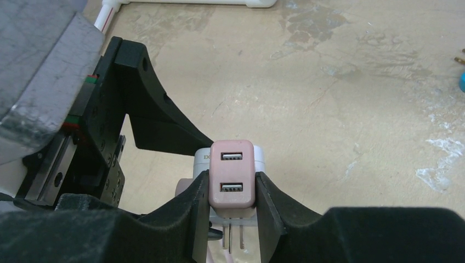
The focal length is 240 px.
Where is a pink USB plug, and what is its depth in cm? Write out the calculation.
Location: (231, 197)
Edge pixels: (232, 140), (232, 217)
Apparent size = 217 - 140 = 77 px
Physical size ≈ 4.4 cm
Depth = focal length * physical size / apparent size = 240 * 4.4 / 77 = 13.7 cm
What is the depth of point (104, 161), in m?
0.134
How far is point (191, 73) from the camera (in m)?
0.406
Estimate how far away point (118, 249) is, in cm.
3.9
